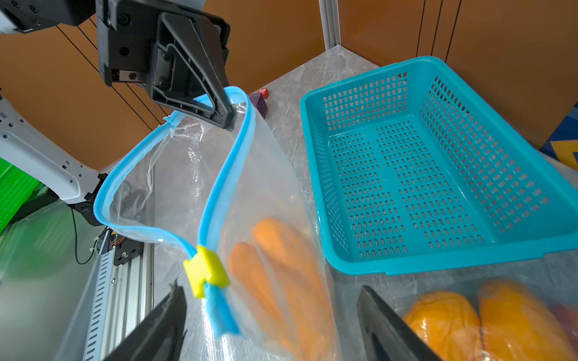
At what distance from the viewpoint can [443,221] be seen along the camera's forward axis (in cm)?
36.5

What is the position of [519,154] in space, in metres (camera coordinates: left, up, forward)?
(-0.278, 0.031, 0.293)

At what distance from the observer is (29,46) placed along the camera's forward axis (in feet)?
1.557

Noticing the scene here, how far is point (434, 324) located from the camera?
0.252 meters

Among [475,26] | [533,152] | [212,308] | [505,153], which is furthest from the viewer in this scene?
[475,26]

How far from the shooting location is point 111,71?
0.158 m

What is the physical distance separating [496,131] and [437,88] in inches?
5.43

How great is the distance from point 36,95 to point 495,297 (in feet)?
3.241

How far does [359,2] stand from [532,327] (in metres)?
0.690

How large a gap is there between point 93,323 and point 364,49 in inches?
36.49

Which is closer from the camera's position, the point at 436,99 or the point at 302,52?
the point at 436,99

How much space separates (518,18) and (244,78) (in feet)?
2.117

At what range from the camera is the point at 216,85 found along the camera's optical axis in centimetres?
14.9

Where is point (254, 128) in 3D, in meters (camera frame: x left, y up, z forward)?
(0.023, 0.031, 0.140)

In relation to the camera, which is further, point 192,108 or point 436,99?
point 436,99

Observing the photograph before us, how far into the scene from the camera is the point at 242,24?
64.4 centimetres

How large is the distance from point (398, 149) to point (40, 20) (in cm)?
52.9

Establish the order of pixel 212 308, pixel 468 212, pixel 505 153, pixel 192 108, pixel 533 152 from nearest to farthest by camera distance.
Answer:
1. pixel 212 308
2. pixel 192 108
3. pixel 533 152
4. pixel 505 153
5. pixel 468 212

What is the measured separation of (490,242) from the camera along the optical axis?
337 millimetres

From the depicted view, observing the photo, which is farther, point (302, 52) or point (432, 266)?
point (302, 52)

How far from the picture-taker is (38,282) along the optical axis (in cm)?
51.8

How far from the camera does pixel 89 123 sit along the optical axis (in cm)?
62.9

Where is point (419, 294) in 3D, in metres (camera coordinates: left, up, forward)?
(-0.174, -0.143, 0.322)
